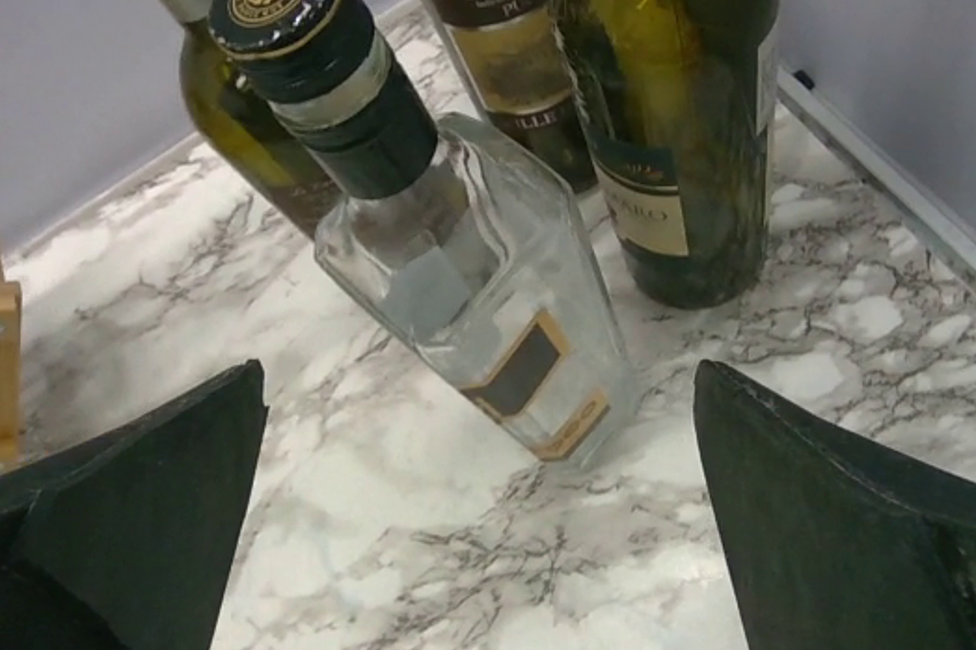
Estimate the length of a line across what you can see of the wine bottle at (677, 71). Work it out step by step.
Actual size ~ 6.8 cm
Edges: (570, 71), (775, 71)
Size in pixels = 775 - 570 = 205 px
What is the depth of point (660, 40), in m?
0.220
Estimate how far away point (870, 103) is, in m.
0.419
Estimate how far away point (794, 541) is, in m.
0.097
